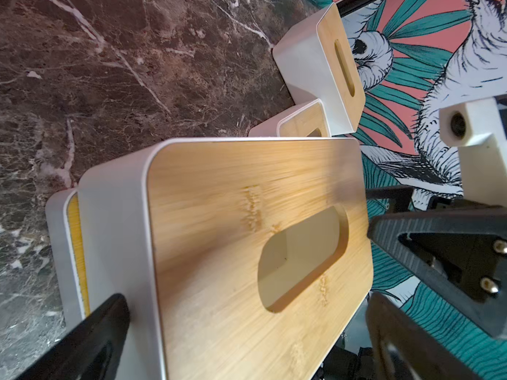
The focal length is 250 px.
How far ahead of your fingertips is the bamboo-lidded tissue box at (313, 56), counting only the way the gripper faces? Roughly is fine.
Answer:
40 centimetres
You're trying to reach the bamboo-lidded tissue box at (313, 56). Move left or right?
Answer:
right
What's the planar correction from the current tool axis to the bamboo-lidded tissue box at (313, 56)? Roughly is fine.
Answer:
12 centimetres to the right, then 6 centimetres up
